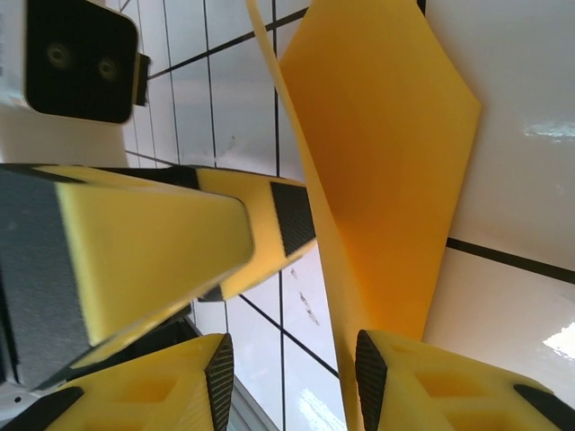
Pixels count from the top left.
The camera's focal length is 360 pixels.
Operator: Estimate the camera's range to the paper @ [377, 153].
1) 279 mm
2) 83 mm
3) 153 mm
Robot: 3
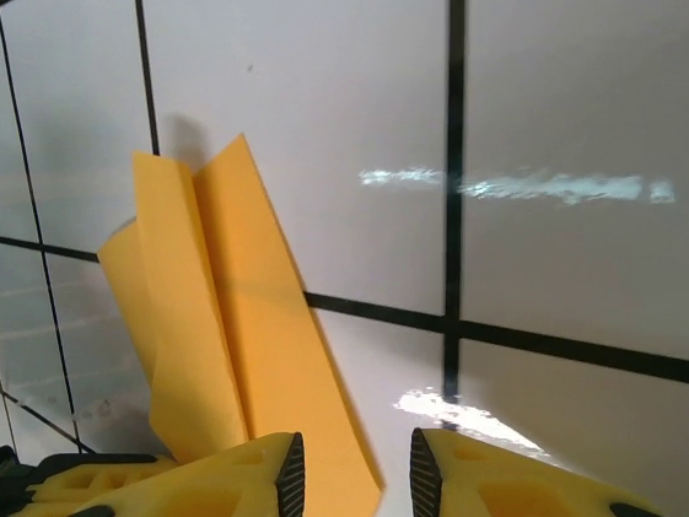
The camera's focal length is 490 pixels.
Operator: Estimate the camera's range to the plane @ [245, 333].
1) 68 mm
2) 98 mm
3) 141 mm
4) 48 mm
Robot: 3
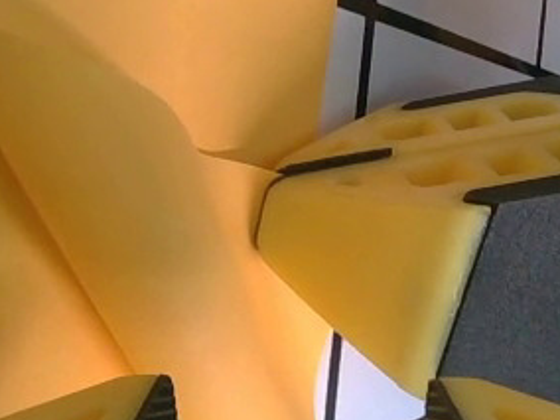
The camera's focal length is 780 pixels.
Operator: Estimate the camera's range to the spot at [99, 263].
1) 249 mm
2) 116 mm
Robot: 2
